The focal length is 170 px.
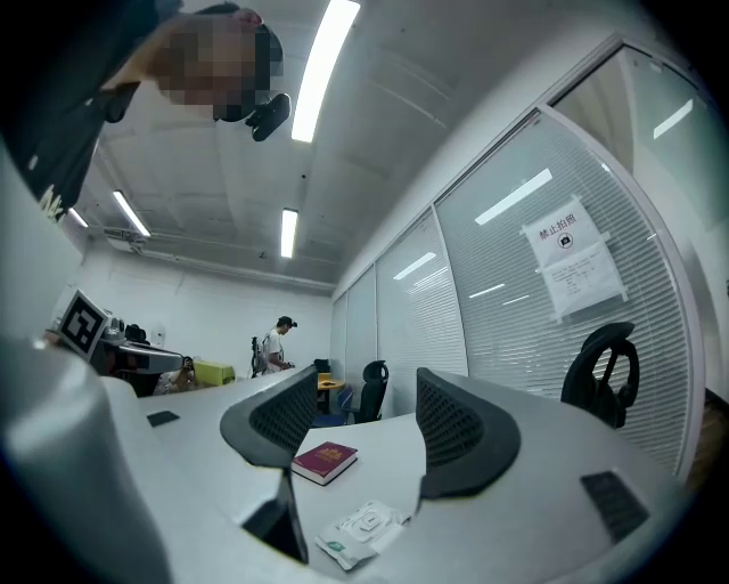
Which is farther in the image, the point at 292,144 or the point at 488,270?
the point at 292,144

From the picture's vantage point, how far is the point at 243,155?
1.894m

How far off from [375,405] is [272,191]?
337.2 centimetres

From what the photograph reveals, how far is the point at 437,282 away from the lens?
1209 millimetres

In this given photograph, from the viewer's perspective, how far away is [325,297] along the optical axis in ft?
13.925

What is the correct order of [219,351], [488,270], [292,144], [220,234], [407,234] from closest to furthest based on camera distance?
[488,270] → [407,234] → [292,144] → [219,351] → [220,234]

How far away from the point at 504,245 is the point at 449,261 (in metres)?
0.391

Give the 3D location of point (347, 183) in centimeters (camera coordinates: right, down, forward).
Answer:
(-27.1, -161.1, 246.5)

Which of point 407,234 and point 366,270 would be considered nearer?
point 407,234

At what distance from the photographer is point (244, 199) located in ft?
8.568

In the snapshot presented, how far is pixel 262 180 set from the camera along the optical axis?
2340 mm

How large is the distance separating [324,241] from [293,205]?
3.519 feet

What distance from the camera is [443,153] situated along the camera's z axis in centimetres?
125.5

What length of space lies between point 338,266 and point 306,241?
944 mm

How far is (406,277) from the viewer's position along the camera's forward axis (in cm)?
158.8

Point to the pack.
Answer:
(362, 532)

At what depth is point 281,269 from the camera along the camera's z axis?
149.28 inches

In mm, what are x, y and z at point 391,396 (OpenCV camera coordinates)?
(245, 1043, 1458)
